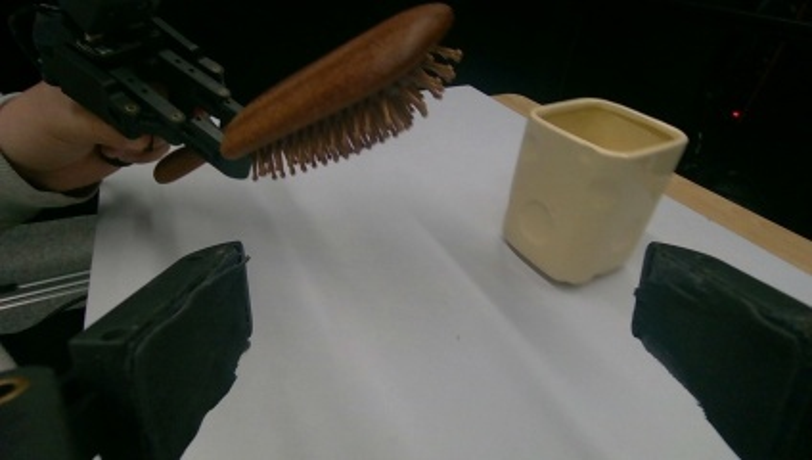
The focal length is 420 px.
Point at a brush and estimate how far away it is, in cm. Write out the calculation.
Pixel: (341, 106)
Edges: (323, 58), (372, 144)
Size in pixels = √((372 - 323)² + (144 - 58)²) = 99 px
Real size ≈ 5.0 cm
Distance from the camera = focal length · real size / size in pixels = 420 · 5.0 / 99 = 21.2 cm
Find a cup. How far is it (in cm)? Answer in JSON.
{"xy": [602, 152], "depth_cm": 24.1}
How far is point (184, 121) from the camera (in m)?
0.238
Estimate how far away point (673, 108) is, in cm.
141.6
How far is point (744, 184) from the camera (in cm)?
166.2
